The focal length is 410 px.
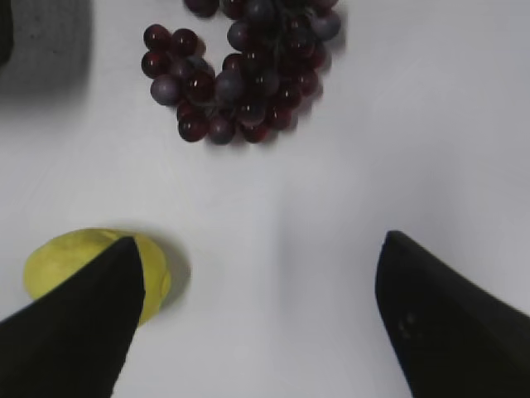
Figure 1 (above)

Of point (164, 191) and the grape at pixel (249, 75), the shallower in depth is the grape at pixel (249, 75).
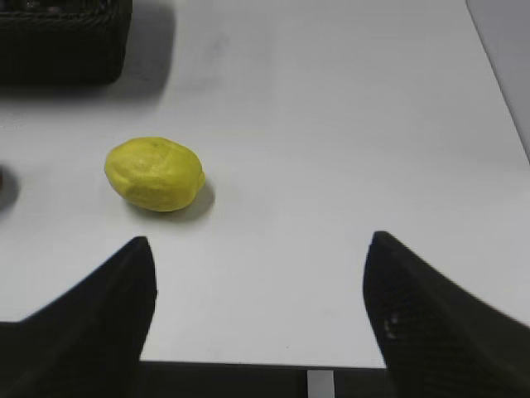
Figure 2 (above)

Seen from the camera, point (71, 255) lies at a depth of 14.1 inches.
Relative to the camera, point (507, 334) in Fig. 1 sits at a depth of 2.8 inches.
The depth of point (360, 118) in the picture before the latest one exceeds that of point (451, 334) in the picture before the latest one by 8.1 inches.
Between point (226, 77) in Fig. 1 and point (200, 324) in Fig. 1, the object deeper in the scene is point (200, 324) in Fig. 1.
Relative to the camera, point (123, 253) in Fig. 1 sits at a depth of 4.1 inches.
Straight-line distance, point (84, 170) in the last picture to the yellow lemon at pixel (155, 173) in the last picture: 4.5 inches.
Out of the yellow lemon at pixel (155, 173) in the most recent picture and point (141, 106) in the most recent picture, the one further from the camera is point (141, 106) in the most recent picture.
